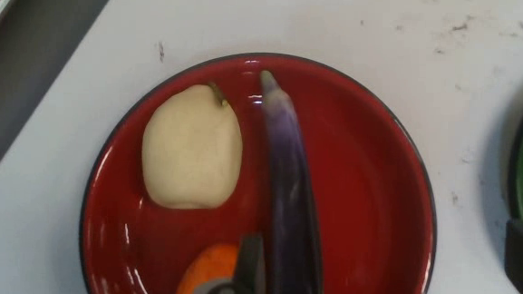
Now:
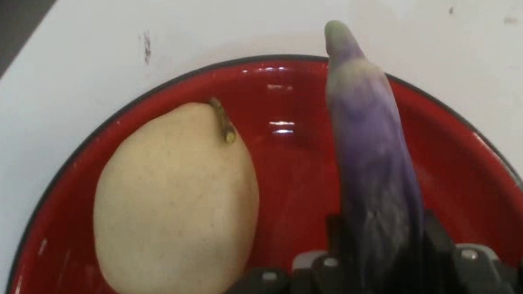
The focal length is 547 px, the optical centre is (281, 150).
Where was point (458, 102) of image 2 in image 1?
[369, 81]
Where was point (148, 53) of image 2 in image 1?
[162, 54]
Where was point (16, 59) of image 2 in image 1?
[69, 61]
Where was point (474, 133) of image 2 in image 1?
[374, 98]
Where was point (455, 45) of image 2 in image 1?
[367, 44]
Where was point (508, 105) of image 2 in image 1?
[401, 82]
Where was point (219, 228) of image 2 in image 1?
[220, 157]
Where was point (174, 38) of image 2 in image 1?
[179, 43]
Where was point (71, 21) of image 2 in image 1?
[106, 33]
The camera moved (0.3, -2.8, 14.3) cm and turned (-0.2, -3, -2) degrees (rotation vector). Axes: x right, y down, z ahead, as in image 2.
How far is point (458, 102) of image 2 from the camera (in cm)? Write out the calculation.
Match in image 1: (369, 81)
Lens distortion: small
With the camera's turn undone = (369, 81) rotated by (0.2, 3, 2) degrees = (401, 82)
Parallax in x = 401 − 458 = -57 px
Pixels from centre = 401 − 281 = 120 px
Depth = (focal length × move right − pixels from centre × move ahead) ÷ parallax = (547 × 0.3 − 120 × 14.3) ÷ (-57) = (164.1 − 1716) ÷ (-57) = -1551.9 ÷ (-57) = 27.2 cm
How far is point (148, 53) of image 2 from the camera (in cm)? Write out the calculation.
Match in image 1: (162, 54)
Lens distortion: small
With the camera's turn undone = (162, 54) rotated by (0.2, 3, 2) degrees = (195, 49)
Parallax in x = 195 − 148 = 47 px
Pixels from centre = 195 − 281 = -86 px
Depth = (focal length × move right − pixels from centre × move ahead) ÷ parallax = (547 × 0.3 − (-86) × 14.3) ÷ 47 = (164.1 − (-1229.8)) ÷ 47 = 1393.9 ÷ 47 = 29.7 cm
